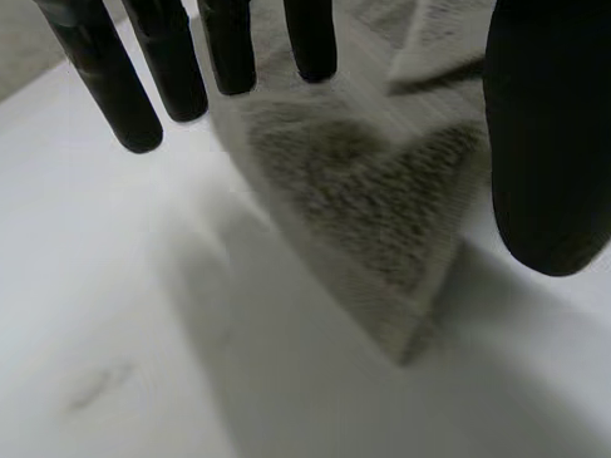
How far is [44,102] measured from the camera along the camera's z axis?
486 mm

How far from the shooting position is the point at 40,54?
61.2 centimetres

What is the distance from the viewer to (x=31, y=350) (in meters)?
0.220

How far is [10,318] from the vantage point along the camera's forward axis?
0.777 ft

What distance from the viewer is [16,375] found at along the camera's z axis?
212 mm

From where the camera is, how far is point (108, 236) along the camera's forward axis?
0.255 meters

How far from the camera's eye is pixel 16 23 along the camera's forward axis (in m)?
0.587

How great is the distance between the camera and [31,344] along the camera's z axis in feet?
0.730
